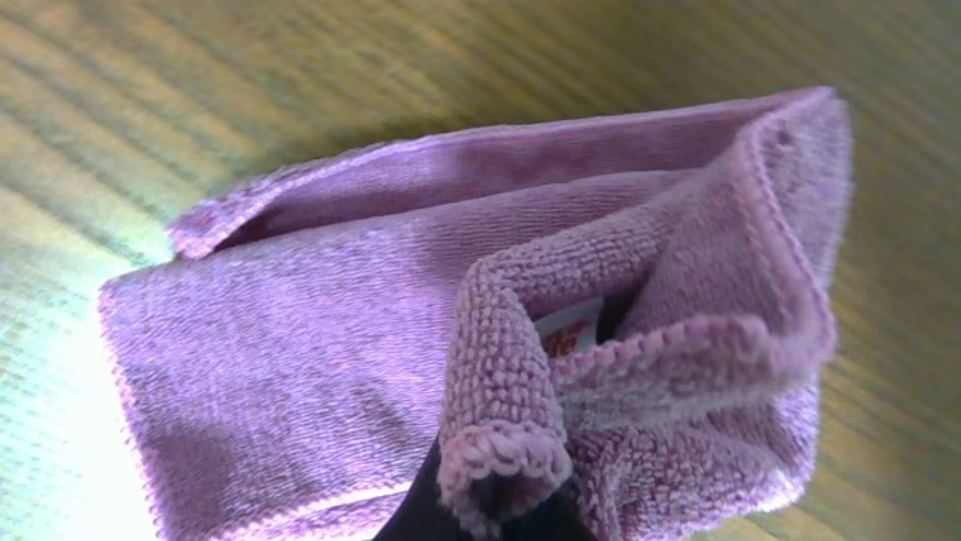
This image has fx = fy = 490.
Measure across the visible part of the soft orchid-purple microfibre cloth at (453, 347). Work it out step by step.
True size ≈ 16.4 cm
Endpoints: (121, 388), (827, 303)
Size in the image = √((827 − 121)² + (388 − 303)²) = 711 px
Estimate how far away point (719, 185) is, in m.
0.10
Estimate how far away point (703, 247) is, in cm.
9.9
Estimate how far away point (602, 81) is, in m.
0.14
